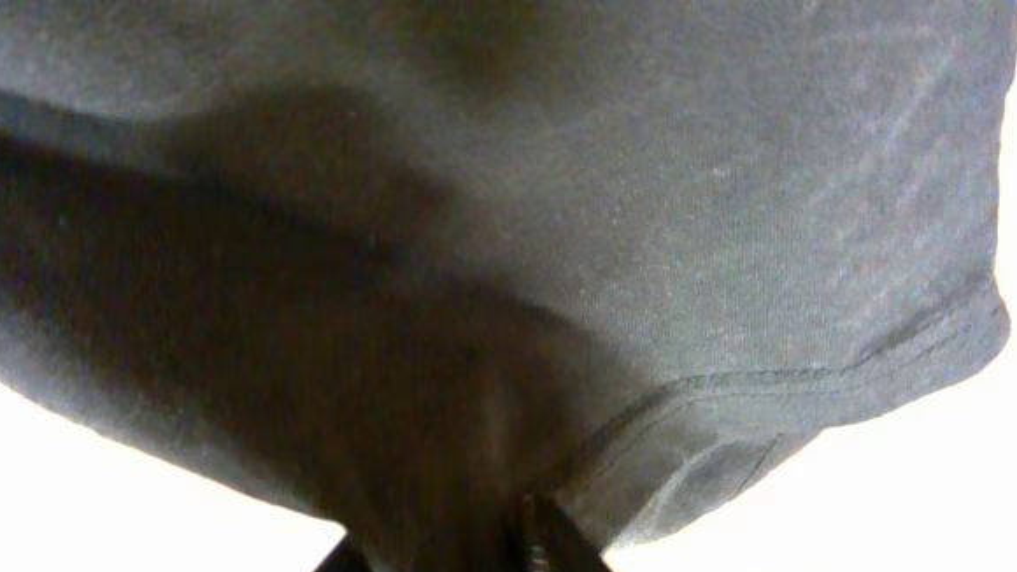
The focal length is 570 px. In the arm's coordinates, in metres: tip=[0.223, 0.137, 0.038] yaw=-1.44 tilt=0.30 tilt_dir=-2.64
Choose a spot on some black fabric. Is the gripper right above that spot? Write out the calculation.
Black fabric: at (437, 260)
Spot straight below the gripper: (441, 347)
Error right in the image ~ 0.001 m
Error up in the image ~ 0.020 m
Image right, in the arm's axes = (cos(yaw), sin(yaw)) = (cos(-1.44), sin(-1.44)) = (0.130, -0.991)
Image up, in the arm's axes = (-sin(yaw), cos(yaw)) = (0.991, 0.130)
Move = error right * image right + error up * image up = 0.001 * (0.130, -0.991) + 0.020 * (0.991, 0.130) = (0.020, 0.002) m
New position = tip + move = (0.223, 0.137) + (0.020, 0.002) = (0.243, 0.139) m
Length of the move = sqrt(0.020**2 + 0.002**2) = 0.02010 m
Lined up (within 0.02 m)? 0.02010 >= 0.02, so no
